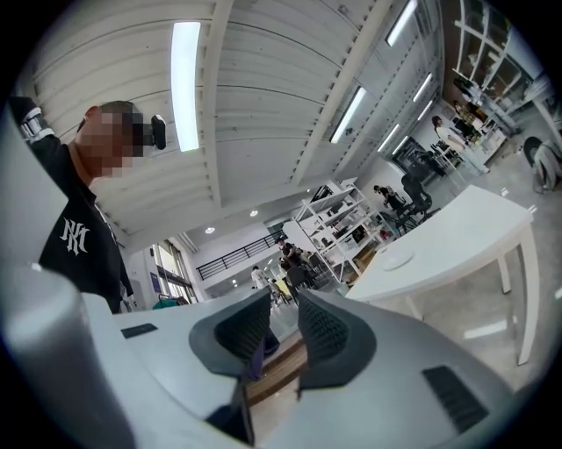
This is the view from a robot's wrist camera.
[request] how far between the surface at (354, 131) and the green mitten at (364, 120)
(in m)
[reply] can't see any green mitten
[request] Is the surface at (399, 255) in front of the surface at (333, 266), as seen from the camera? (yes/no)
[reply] yes
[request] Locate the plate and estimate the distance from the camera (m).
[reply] (398, 260), 0.58 metres
